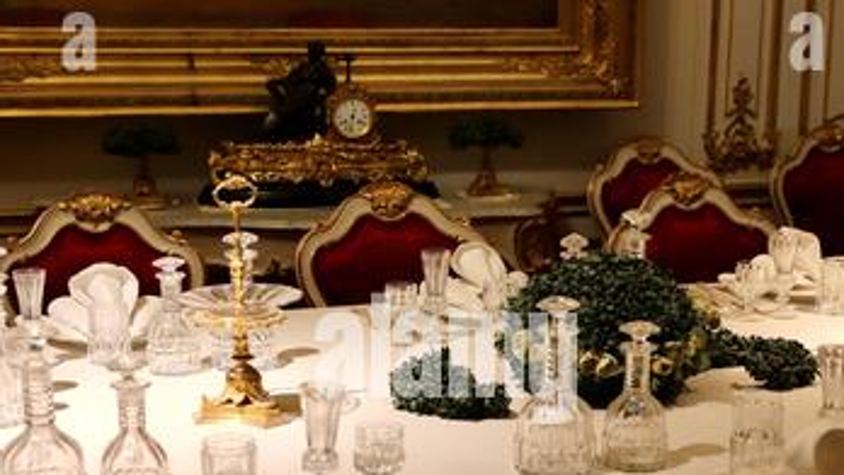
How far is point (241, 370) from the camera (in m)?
1.82
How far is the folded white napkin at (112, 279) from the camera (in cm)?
214.3
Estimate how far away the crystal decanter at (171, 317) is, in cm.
203.9
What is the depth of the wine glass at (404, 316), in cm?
218.4
